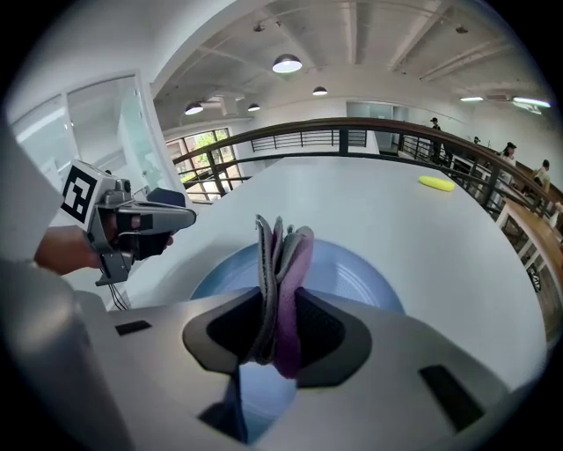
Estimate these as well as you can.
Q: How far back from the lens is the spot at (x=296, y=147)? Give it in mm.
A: Depth: 6458 mm.
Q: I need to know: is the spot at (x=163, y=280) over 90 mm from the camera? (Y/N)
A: Y
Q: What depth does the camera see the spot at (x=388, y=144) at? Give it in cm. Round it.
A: 509 cm from the camera.
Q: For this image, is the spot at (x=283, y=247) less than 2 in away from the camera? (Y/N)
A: N
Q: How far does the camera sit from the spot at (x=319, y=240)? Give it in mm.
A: It's about 187 mm away.
